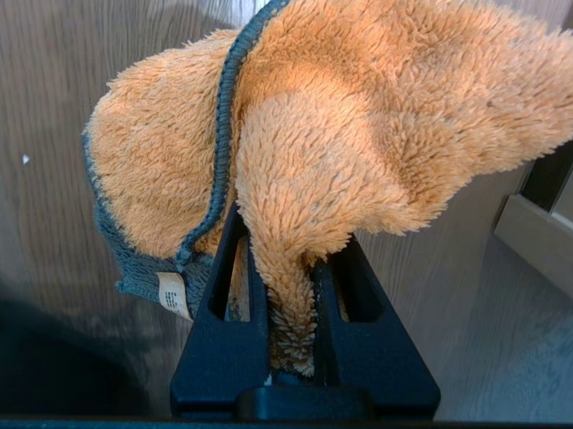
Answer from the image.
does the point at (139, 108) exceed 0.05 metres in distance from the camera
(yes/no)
Yes
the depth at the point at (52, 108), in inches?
Roughly 14.9 inches
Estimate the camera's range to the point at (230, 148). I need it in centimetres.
Roughly 11.8 centimetres
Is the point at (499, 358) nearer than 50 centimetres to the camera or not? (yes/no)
No
